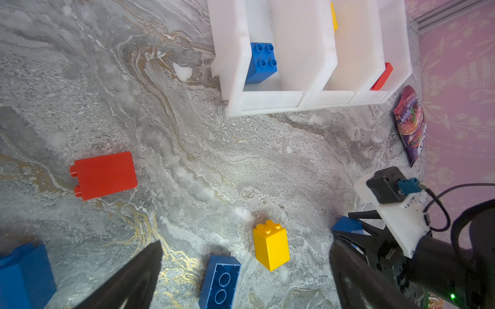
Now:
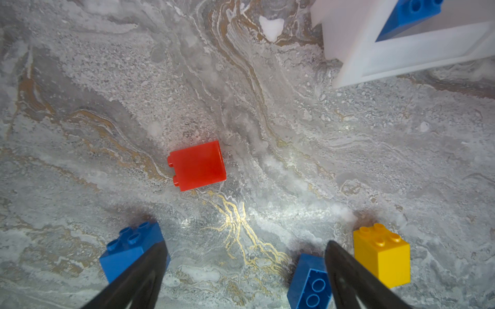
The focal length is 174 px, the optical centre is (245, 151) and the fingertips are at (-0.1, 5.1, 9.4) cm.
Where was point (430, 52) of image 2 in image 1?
[278, 102]
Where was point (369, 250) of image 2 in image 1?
[262, 241]
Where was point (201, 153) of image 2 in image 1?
[110, 163]
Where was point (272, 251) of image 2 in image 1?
[184, 258]
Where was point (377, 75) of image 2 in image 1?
[251, 112]
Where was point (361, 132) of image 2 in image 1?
[251, 151]
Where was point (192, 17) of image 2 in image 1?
[112, 51]
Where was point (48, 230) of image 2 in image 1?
out of view
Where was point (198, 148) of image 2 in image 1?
[107, 158]
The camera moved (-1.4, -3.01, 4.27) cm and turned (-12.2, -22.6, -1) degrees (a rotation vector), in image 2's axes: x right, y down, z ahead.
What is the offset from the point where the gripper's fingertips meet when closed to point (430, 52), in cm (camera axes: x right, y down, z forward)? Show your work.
In image 1: (278, 102)
Lens distortion: small
Corrected for the turn = (278, 102) rotated by (12.2, 22.6, 1) degrees = (370, 46)
Shift in x = 370 - 430 = -60 px
Pixels from centre = 370 - 245 = 125 px
Depth = (focal length * move right - pixels from centre * move ahead) / shift = (174 * (-1.4) - 125 * 4.27) / (-60) = (-243.6 - 533.75) / (-60) = -777.35 / (-60) = 13.0 cm
Right of the camera ~ 13.9 cm
Down from the camera ~ -6.9 cm
From the fingertips = (right, down, depth) - fingertips = (13.9, -6.9, 13.0) - (-0.1, 5.1, 9.4) = (14.0, -12.0, 3.6) cm
Between the fingers? no
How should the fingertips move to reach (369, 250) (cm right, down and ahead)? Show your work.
In image 1: (262, 241)
Lens distortion: small
Corrected for the turn = (262, 241) rotated by (12.2, 22.6, 1) degrees = (332, 206)
Shift in y = 206 - 250 = -44 px
Pixels from centre = 206 - 151 = 55 px
Depth = (focal length * move down - pixels from centre * move ahead) / shift = (174 * (-3.01) - 55 * 4.27) / (-44) = (-523.74 - 234.85) / (-44) = -758.59 / (-44) = 17.2 cm
Right of the camera ~ 12.3 cm
Down from the camera ~ 9.2 cm
From the fingertips = (right, down, depth) - fingertips = (12.3, 9.2, 17.2) - (-0.1, 5.1, 9.4) = (12.4, 4.1, 7.8) cm
Between the fingers? no
